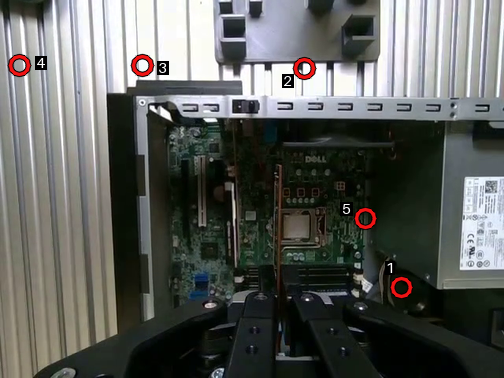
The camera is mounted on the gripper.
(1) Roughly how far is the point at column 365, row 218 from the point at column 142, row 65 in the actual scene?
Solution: Roughly 34.2 cm.
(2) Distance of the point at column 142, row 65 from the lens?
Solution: I'd say 38.3 cm.
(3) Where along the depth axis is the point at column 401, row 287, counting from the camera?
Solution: 41.7 cm, roughly.
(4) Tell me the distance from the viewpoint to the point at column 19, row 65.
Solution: 38.1 cm or so.
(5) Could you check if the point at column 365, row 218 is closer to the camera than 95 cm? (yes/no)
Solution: Yes.
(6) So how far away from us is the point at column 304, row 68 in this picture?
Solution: Approximately 38.8 cm.
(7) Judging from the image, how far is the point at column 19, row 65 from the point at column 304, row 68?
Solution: Around 35.3 cm.
